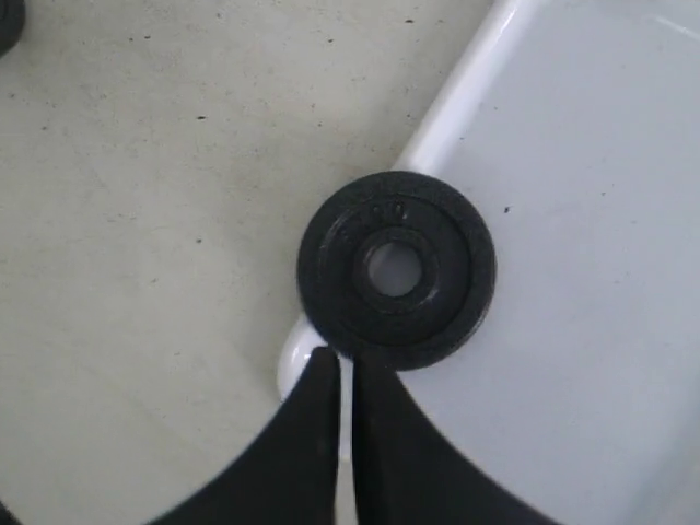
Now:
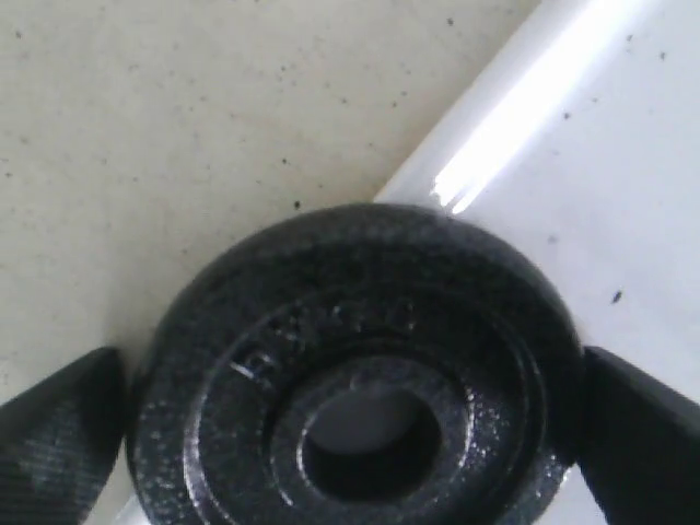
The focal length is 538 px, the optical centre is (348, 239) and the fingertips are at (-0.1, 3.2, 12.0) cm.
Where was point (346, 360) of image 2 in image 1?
[380, 228]
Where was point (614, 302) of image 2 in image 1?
[505, 212]
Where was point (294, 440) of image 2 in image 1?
[362, 263]
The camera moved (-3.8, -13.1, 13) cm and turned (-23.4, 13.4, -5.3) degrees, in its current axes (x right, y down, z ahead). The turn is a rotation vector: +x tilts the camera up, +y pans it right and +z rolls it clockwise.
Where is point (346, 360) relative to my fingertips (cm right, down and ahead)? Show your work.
In image 1: (380, 228)
Lens distortion: small
Corrected for the turn = (380, 228) rotated by (23.4, -13.4, 5.3) degrees = (260, -12)
Disparity in y = -12 - 360 = -372 px
Pixels from centre = -12 - 239 = -251 px
Depth = (focal length * move down - pixels from centre * move ahead) / disparity = (538 * (-13.1) - (-251) * 13) / (-372) = (-7047.8 - (-3263)) / (-372) = -3784.8 / (-372) = 10.2 cm
Right of the camera = (x - centre x) * depth / focal length = (346 - 348) * 10.2 / 538 = 0.0 cm
Down from the camera = (y - centre y) * depth / focal length = (360 - 239) * 10.2 / 538 = 2.3 cm
Offset = (right, down, depth) - fingertips = (0.0, 2.3, 10.2) - (-0.1, 3.2, 12.0) = (0.1, -0.9, -1.8) cm
Would the fingertips close on that exact spot? maybe
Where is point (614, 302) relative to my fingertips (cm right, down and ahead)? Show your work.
In image 1: (505, 212)
Lens distortion: small
Corrected for the turn = (505, 212) rotated by (23.4, -13.4, 5.3) degrees = (395, -10)
Disparity in y = -10 - 302 = -312 px
Pixels from centre = -10 - 239 = -249 px
Depth = (focal length * move down - pixels from centre * move ahead) / disparity = (538 * (-13.1) - (-249) * 13) / (-312) = (-7047.8 - (-3237)) / (-312) = -3810.8 / (-312) = 12.2 cm
Right of the camera = (x - centre x) * depth / focal length = (614 - 348) * 12.2 / 538 = 6.0 cm
Down from the camera = (y - centre y) * depth / focal length = (302 - 239) * 12.2 / 538 = 1.4 cm
Offset = (right, down, depth) - fingertips = (6.0, 1.4, 12.2) - (-0.1, 3.2, 12.0) = (6.1, -1.8, 0.2) cm
Would the fingertips close on that exact spot? no
